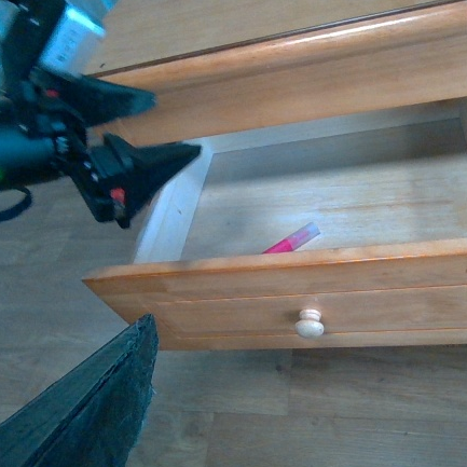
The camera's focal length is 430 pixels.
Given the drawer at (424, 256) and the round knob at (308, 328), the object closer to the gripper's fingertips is the drawer.
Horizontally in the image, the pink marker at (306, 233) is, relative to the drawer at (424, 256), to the left.
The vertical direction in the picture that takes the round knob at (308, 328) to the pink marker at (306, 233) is up.
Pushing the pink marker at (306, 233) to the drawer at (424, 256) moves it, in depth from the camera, closer
